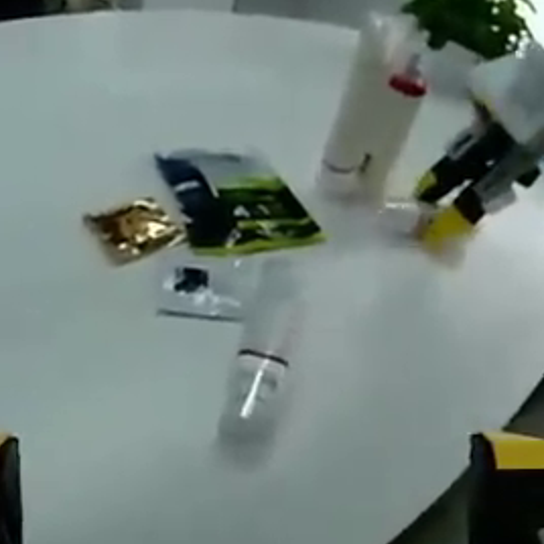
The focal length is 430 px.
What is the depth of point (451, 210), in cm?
34.9
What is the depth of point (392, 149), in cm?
39.9
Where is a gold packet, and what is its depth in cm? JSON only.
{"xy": [134, 230], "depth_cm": 32.9}
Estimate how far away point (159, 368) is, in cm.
24.4
